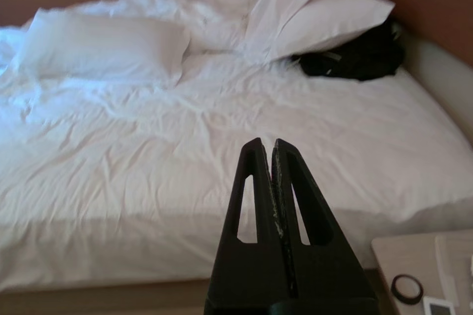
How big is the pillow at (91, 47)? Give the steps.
Physical span ≈ 70.9 cm
Opposite edges: (24, 42), (183, 54)
Span in pixels = √((183 − 24)² + (54 − 42)²) = 159 px
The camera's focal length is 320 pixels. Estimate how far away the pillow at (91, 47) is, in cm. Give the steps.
Distance = focal length × physical span / span in pixels = 320 × 70.9 / 159 = 142.7 cm
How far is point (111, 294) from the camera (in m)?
1.104
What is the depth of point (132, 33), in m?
1.370
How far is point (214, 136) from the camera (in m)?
0.962
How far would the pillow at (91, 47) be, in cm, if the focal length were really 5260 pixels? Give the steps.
Distance = focal length × physical span / span in pixels = 5260 × 70.9 / 159 = 2345.5 cm
